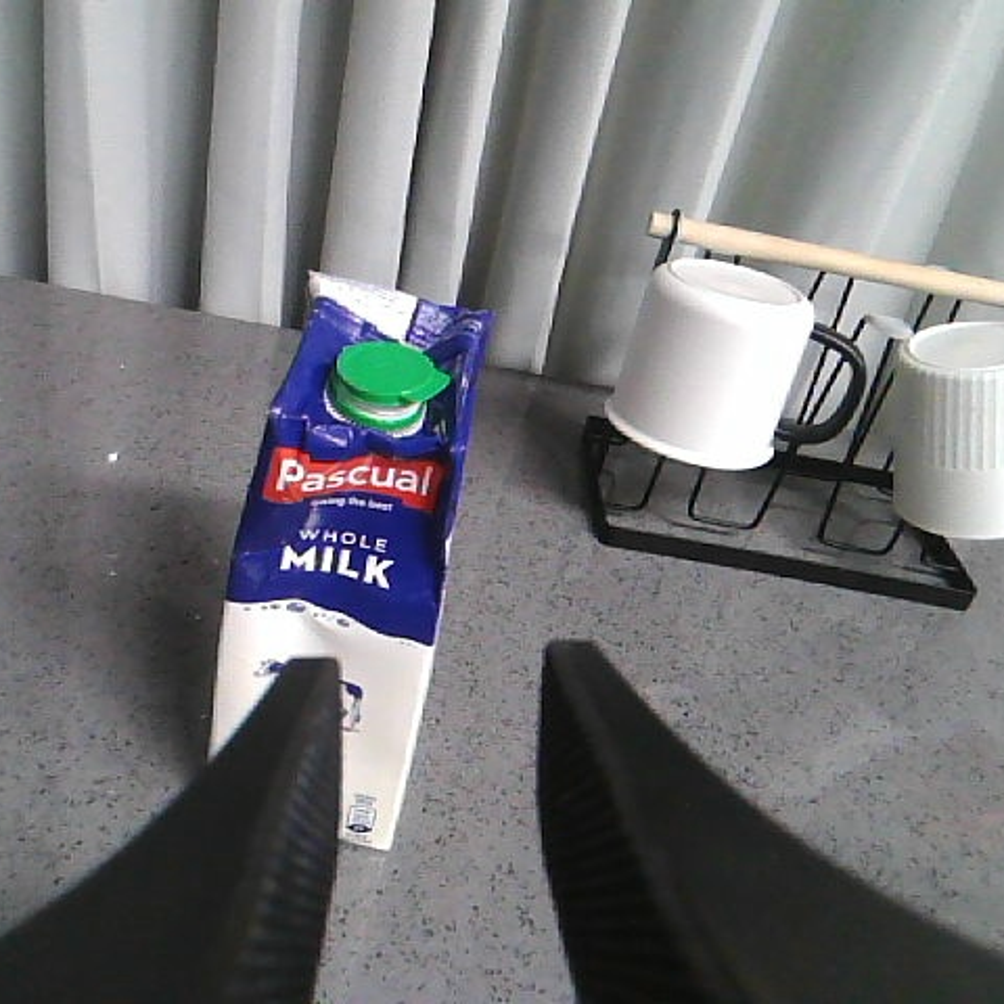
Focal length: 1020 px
Prompt: If a text caption were centered exactly between the cup seen at (722, 333) and the green cap seen at (381, 385), on which side of the caption would the green cap seen at (381, 385) be: left or right?
Response: Left

Prompt: Suppose a calibration error shifted a marker from the cup seen at (722, 333) to the green cap seen at (381, 385). In which direction is the shift, right or left?
Response: Left

Prompt: Placing ten identical items end to end, which would make the shorter row: ten of the green cap seen at (381, 385) or the cup seen at (722, 333)?
Response: The green cap

Prompt: Which of the cup seen at (722, 333) or the green cap seen at (381, 385) would leave less free room in a box after being packed?
Response: The cup

